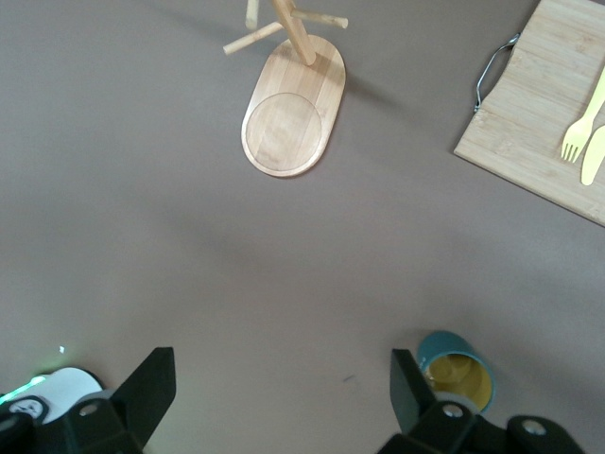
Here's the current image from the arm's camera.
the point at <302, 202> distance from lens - 56.5 cm
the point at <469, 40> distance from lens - 51.1 cm
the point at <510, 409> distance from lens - 49.7 cm
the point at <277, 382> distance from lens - 57.2 cm
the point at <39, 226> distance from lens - 67.7 cm
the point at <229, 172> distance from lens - 59.2 cm
